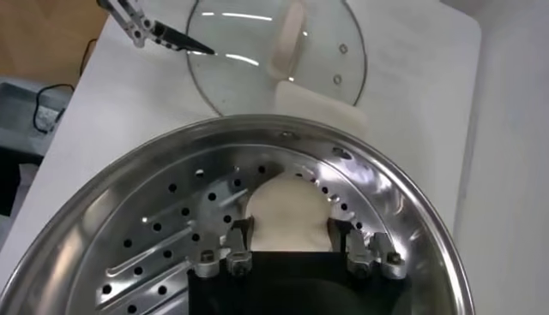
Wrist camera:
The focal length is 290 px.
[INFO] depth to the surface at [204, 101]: 40.0 cm.
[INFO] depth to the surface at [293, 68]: 43.1 cm.
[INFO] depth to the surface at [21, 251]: 33.0 cm.
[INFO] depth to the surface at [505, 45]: 48.6 cm.
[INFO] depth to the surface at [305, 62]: 44.5 cm.
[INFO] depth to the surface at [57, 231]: 20.6 cm.
